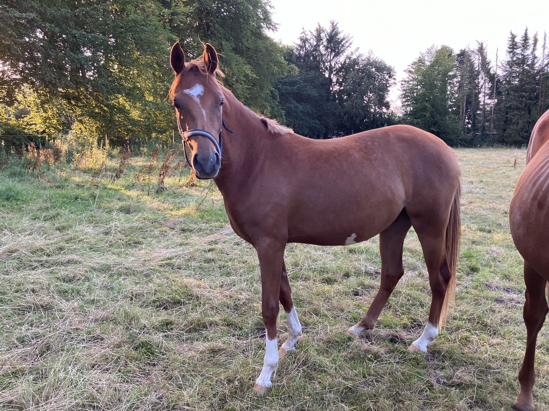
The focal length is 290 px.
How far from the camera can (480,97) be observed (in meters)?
31.3

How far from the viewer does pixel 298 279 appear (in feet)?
11.0

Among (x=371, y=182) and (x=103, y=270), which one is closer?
(x=371, y=182)

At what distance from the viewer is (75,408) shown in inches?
66.4

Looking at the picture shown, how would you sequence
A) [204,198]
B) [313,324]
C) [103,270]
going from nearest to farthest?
1. [313,324]
2. [103,270]
3. [204,198]

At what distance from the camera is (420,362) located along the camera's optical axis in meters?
2.17

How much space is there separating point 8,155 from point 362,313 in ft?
33.2

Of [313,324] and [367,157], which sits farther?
[313,324]

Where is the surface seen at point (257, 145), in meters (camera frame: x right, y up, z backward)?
(-0.12, 0.42, -2.02)

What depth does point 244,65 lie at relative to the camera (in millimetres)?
14352

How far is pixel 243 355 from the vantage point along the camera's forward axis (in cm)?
220

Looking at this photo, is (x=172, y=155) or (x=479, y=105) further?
(x=479, y=105)

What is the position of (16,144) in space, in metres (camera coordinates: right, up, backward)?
(-7.86, 1.84, -8.78)

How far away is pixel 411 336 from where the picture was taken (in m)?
2.49

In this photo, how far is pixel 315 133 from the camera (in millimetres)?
31219

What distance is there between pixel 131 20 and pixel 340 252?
11.1 meters

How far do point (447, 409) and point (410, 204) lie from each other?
1.37m

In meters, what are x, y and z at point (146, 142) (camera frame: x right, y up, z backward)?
(-5.52, 2.72, -12.46)

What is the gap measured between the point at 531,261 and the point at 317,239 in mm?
1180

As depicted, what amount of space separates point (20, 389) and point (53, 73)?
1054 cm

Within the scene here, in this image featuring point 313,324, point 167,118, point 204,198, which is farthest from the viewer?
point 167,118

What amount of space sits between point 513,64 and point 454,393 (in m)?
38.0

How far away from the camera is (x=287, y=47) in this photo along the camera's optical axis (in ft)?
107
